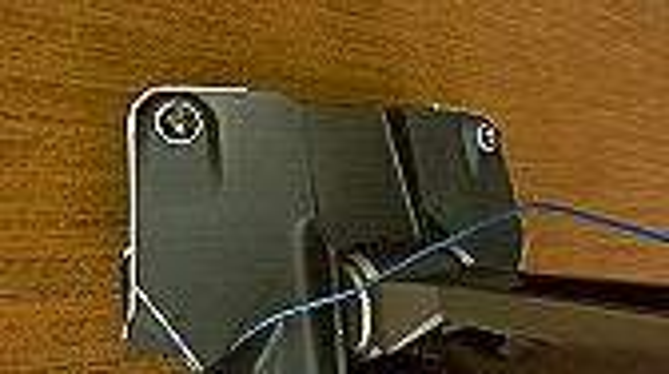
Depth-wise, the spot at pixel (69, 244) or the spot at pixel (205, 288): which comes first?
spot at pixel (205, 288)

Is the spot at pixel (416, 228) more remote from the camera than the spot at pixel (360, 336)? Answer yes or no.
yes

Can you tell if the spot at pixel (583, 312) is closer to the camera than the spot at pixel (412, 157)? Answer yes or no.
yes

